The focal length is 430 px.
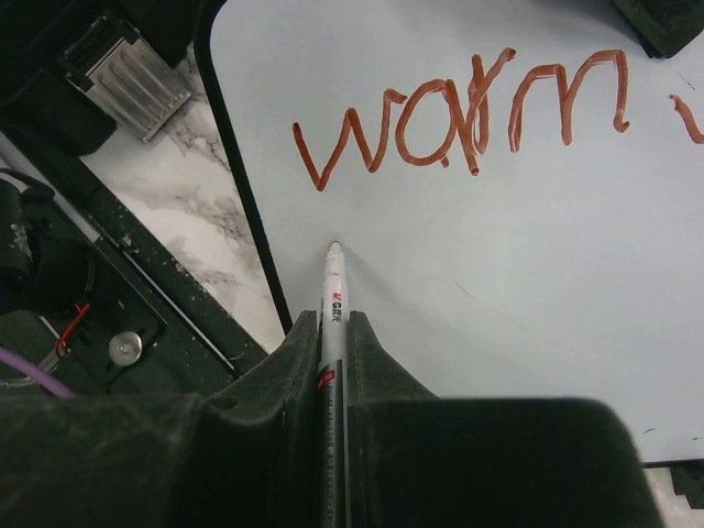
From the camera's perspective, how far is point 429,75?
0.145 metres

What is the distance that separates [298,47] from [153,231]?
0.950ft

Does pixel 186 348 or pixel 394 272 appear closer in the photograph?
pixel 394 272

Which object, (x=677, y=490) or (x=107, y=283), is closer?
(x=677, y=490)

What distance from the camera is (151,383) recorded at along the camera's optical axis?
35.2 centimetres

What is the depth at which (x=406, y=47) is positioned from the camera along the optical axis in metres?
0.141

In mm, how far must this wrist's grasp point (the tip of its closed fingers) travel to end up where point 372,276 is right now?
45

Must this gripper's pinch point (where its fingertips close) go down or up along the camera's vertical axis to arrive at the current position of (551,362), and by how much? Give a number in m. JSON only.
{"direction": "down", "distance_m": 0.028}

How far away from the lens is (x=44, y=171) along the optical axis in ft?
1.355

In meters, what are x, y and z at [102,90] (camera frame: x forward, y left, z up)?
(0.338, 0.200, 0.139)

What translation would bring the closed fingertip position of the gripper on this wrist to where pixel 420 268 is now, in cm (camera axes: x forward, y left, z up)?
(3.7, -3.4, 1.9)

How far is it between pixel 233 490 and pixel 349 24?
0.470ft

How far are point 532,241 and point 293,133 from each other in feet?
0.344

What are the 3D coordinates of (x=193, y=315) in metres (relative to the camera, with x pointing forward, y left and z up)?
(0.364, 0.137, -0.041)

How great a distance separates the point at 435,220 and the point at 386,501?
0.491 ft

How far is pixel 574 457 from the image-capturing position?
3.3 centimetres

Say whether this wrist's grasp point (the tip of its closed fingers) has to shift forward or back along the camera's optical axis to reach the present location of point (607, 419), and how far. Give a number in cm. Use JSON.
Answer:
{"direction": "back", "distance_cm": 11.4}

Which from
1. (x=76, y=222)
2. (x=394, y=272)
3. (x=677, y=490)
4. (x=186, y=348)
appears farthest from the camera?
(x=76, y=222)

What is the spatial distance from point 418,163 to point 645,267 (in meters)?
0.110

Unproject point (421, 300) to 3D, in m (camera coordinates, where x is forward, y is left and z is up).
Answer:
(0.196, -0.030, -0.016)

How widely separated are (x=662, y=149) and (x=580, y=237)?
0.042 m

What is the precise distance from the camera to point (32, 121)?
1.053ft

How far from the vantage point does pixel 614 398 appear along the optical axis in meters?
0.229

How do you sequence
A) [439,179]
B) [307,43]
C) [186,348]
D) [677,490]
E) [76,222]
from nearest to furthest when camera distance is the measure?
1. [307,43]
2. [439,179]
3. [677,490]
4. [186,348]
5. [76,222]

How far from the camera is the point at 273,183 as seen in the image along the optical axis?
0.552 ft

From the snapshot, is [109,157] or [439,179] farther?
[109,157]

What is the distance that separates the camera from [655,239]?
175 millimetres
